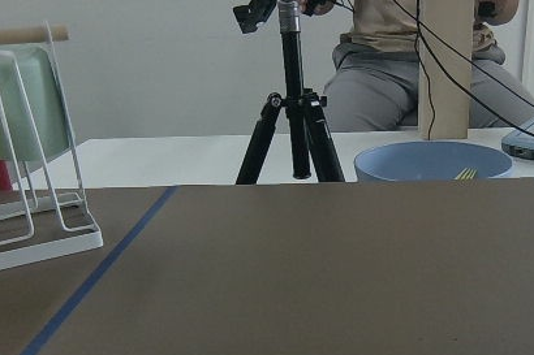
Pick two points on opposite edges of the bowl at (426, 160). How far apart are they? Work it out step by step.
Actual size ≈ 19.7 cm
Opposite edges: (354, 160), (512, 160)
Apparent size = 512 - 354 = 158 px
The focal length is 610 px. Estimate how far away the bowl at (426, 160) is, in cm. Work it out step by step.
Distance = focal length × actual size / apparent size = 610 × 19.7 / 158 = 76.1 cm
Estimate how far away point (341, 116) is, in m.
1.45
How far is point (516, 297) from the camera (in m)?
0.42
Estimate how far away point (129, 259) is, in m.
0.49
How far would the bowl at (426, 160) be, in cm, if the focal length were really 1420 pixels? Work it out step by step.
Distance = focal length × actual size / apparent size = 1420 × 19.7 / 158 = 177.1 cm
